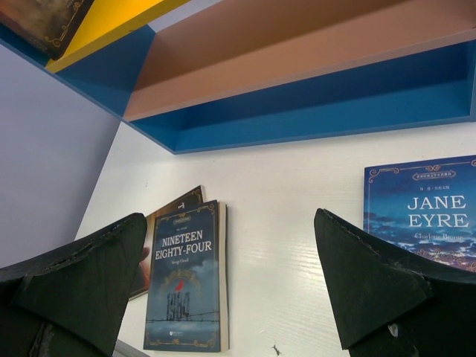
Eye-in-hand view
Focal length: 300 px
So how far away from us is the brown book seen at (48, 24) in this picture in centimeters? 36.8
How much left-right adjustment before the fingers are lined up with the brown book seen at (48, 24) in centimeters? Count right as positive. -23.5
